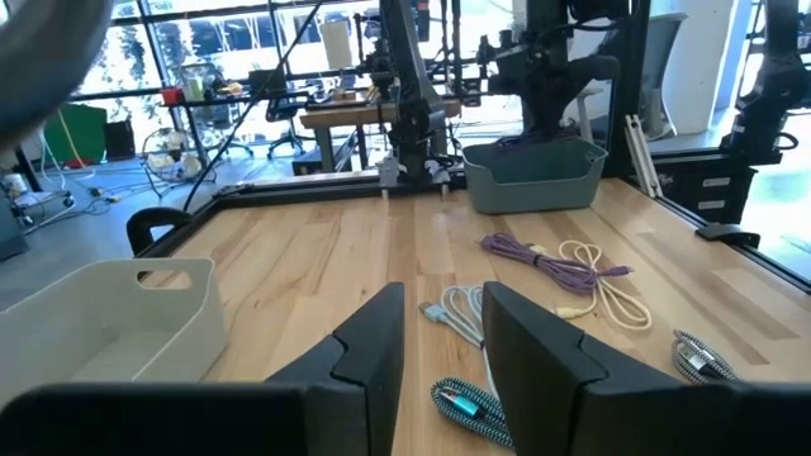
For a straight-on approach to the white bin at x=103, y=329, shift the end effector 30.6cm to the left and 16.8cm down.
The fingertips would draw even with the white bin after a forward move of 23.9cm.
